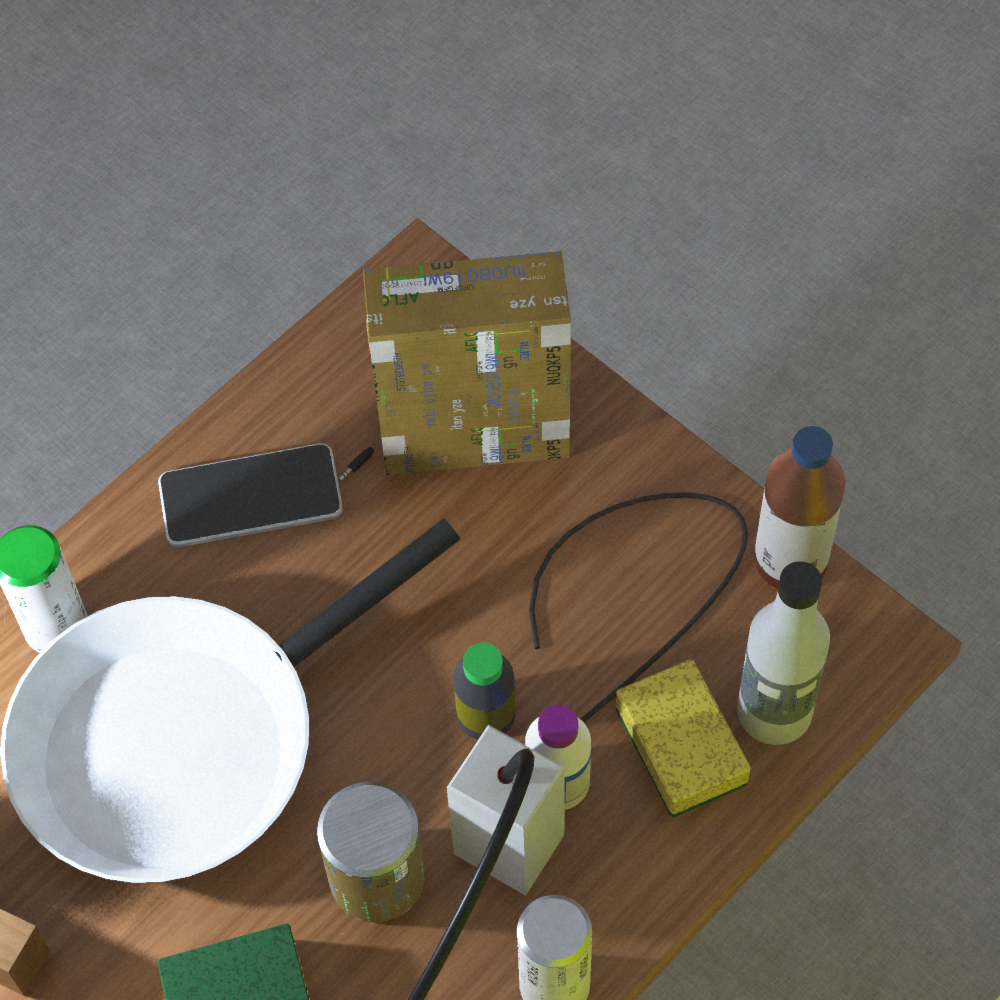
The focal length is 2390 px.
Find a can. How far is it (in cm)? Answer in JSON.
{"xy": [554, 950], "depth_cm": 167.1}
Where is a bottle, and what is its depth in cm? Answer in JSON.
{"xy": [564, 748], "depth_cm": 178.1}
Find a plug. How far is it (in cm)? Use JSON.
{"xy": [358, 462], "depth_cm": 200.7}
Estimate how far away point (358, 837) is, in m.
1.74
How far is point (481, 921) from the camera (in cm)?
182.2
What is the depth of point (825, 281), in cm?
294.7
